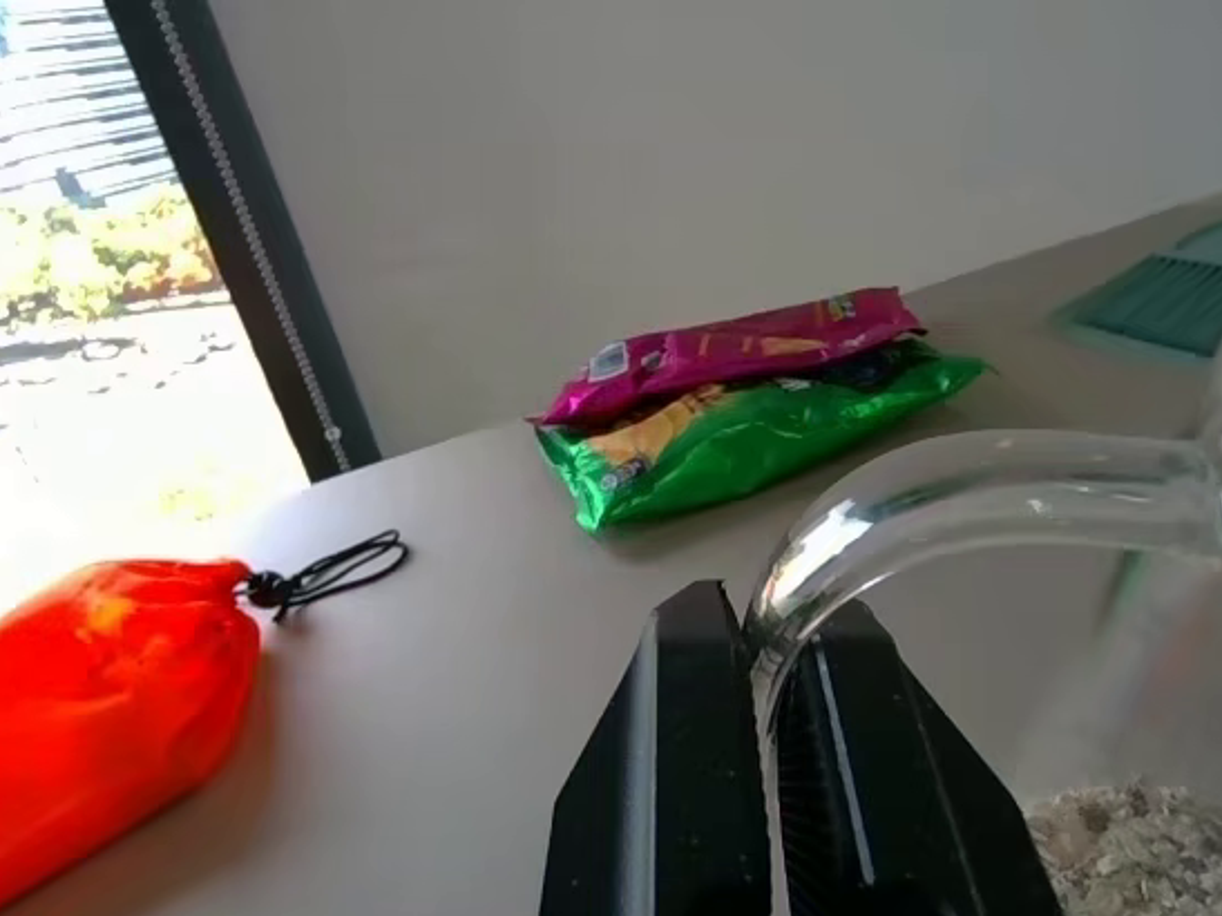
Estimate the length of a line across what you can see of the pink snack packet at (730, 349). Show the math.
Real size ≈ 19.0 cm
Endpoints: (556, 397), (902, 304)
Apparent size = √((902 - 556)² + (397 - 304)²) = 358 px
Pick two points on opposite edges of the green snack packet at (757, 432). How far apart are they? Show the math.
Real size ≈ 19.6 cm
Endpoints: (563, 482), (976, 377)
Apparent size = √((976 - 563)² + (482 - 377)²) = 426 px
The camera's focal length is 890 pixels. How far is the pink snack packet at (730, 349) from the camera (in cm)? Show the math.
Distance from the camera = focal length · real size / apparent size = 890 · 19.0 / 358 = 47.2 cm
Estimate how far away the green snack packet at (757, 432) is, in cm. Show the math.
Distance from the camera = focal length · real size / apparent size = 890 · 19.6 / 426 = 40.9 cm
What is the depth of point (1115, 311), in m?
0.463
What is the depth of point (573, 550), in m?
0.370
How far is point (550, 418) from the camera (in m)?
0.436
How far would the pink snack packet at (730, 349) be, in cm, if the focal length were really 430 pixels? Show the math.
Distance from the camera = focal length · real size / apparent size = 430 · 19.0 / 358 = 22.8 cm
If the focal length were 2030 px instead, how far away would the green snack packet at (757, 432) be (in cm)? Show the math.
Distance from the camera = focal length · real size / apparent size = 2030 · 19.6 / 426 = 93.4 cm
